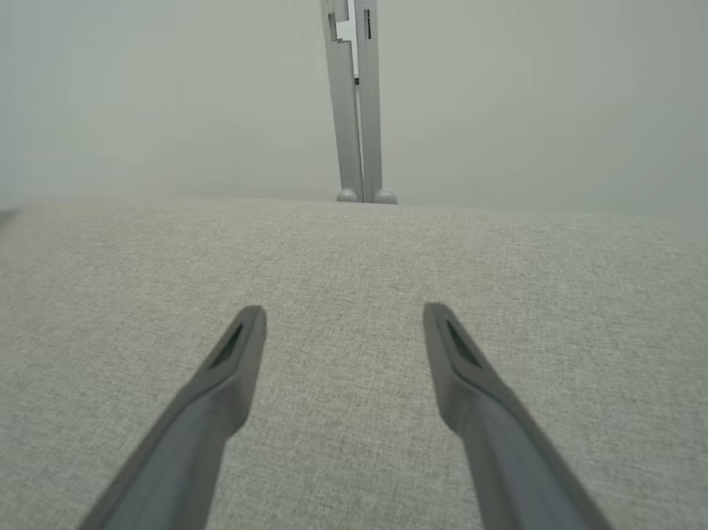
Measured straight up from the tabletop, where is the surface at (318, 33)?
Its height is 4.6 inches.

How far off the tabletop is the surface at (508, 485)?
It's 3.3 inches up.

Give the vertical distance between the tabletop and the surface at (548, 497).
Its height is 3.3 inches.

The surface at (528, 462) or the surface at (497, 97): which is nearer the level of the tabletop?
The surface at (497, 97) is lower.

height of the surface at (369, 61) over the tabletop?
It's 2.9 inches up.

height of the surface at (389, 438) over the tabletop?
Its height is 0.0 inches.

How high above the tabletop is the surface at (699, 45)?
Its height is 3.0 inches.

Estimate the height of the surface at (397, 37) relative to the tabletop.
Its height is 4.0 inches.

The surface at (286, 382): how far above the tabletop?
It's 0.0 inches up.

